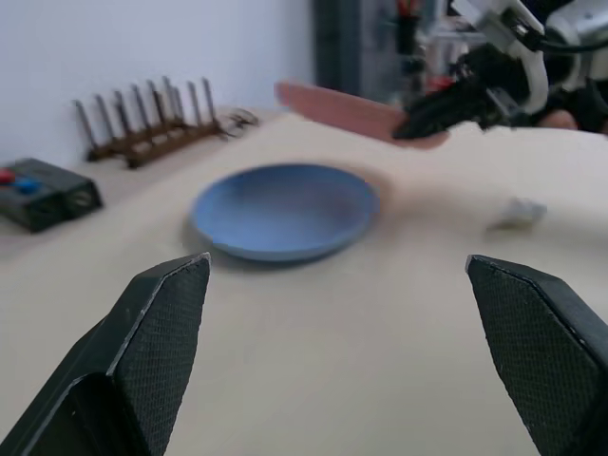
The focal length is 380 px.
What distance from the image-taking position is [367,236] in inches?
14.41

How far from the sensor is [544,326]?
2.73 inches

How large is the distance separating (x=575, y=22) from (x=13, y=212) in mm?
592

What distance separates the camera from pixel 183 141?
681mm

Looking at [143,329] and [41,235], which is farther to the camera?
[41,235]

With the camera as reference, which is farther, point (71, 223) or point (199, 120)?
point (199, 120)

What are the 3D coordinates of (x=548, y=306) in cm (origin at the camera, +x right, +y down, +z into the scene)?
(4.5, 1.5, 6.9)

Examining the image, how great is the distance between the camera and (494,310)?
3.48 inches

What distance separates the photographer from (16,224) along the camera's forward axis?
454 mm

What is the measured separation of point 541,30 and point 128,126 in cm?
64.3

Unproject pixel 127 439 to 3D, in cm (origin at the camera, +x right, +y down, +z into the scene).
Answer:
(-3.0, 3.5, 6.1)

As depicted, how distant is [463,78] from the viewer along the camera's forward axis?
0.334 metres

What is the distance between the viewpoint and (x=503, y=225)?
0.362 metres

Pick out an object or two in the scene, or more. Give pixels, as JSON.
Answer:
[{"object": "blue plate", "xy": [281, 210]}]

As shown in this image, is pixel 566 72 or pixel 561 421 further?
pixel 566 72

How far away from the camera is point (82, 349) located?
0.061 meters

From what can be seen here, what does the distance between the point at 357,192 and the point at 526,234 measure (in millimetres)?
170

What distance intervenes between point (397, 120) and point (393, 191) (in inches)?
3.49
